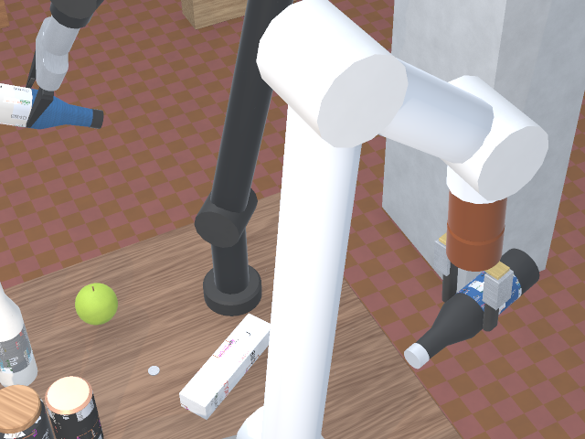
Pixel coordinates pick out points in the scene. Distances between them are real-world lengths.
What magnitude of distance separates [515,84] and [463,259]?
1059 mm

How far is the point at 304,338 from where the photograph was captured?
1218 mm

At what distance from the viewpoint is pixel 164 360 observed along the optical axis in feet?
5.453

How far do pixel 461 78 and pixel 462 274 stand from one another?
152.7cm

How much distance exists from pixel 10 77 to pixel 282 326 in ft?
8.348

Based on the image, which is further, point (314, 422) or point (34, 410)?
point (34, 410)

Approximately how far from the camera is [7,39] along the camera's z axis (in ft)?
12.038

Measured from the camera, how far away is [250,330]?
1.660m

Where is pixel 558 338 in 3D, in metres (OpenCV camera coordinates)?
(0.674, 0.303, 2.679)

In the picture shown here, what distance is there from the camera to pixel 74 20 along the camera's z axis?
4.636ft

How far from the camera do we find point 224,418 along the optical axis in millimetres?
1582

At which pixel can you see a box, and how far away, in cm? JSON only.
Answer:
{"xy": [226, 367], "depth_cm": 160.9}

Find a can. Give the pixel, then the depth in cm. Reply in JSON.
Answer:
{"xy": [73, 409], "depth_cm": 145.0}

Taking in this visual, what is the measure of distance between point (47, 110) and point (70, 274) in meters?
0.327

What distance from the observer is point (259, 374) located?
1.640 metres

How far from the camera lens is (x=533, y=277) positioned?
148.0 cm

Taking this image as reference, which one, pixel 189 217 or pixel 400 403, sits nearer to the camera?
pixel 400 403

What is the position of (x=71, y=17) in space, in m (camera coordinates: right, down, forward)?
(-0.294, -0.269, 1.407)
